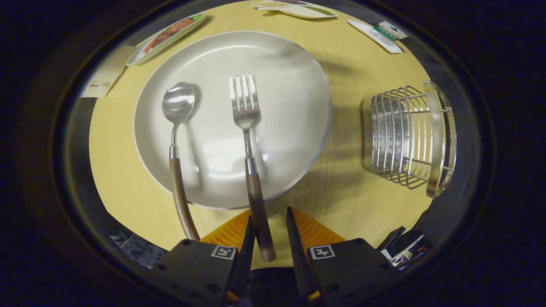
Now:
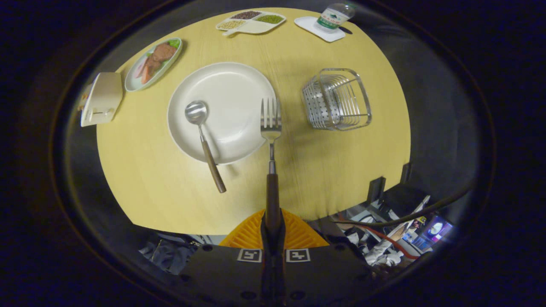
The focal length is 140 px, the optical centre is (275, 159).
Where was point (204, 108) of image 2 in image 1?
[191, 97]
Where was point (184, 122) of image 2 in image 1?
[159, 113]
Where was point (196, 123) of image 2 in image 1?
[173, 121]
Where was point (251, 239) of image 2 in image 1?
on the gripper
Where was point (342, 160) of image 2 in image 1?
[379, 213]
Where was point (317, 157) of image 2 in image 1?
[353, 209]
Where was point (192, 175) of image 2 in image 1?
[161, 196]
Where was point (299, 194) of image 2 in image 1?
hidden
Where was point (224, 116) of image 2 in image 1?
[221, 116]
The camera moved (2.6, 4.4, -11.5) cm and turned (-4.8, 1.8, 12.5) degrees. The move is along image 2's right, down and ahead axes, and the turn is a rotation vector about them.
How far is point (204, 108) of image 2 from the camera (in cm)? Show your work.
In image 1: (191, 97)
Lens distortion: too large to triangulate
Depth ≈ 22.0 cm
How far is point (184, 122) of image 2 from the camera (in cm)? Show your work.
In image 1: (159, 113)
Lens distortion: too large to triangulate
Depth ≈ 22.0 cm
